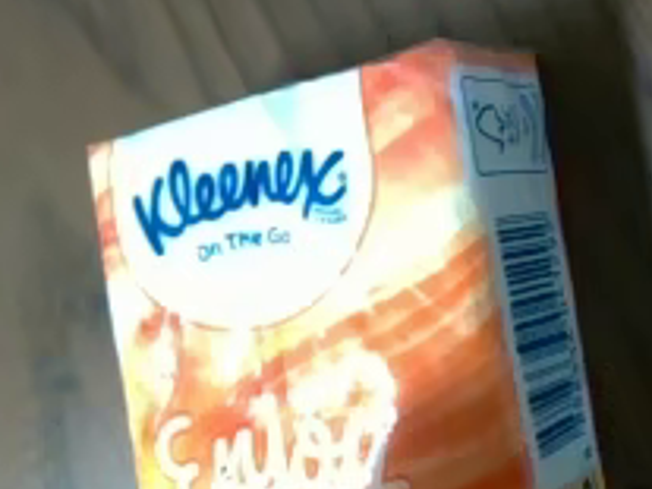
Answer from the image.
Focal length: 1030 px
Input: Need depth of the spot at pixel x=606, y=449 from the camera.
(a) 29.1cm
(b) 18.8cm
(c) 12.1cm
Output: c
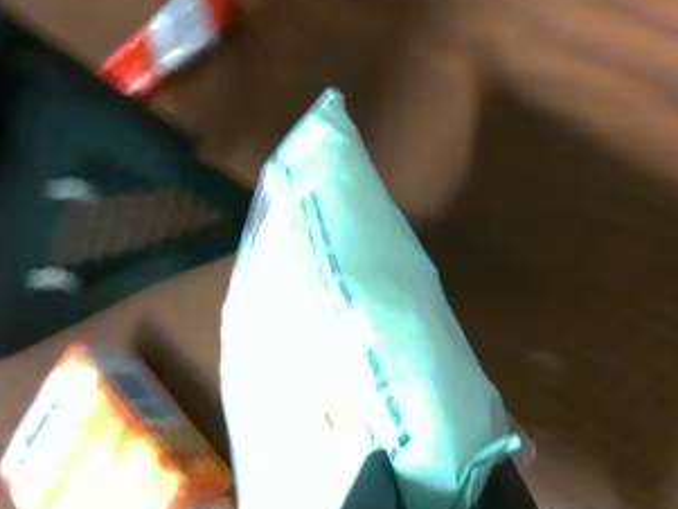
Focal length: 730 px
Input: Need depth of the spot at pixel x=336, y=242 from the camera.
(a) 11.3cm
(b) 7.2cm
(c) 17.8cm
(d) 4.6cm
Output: a
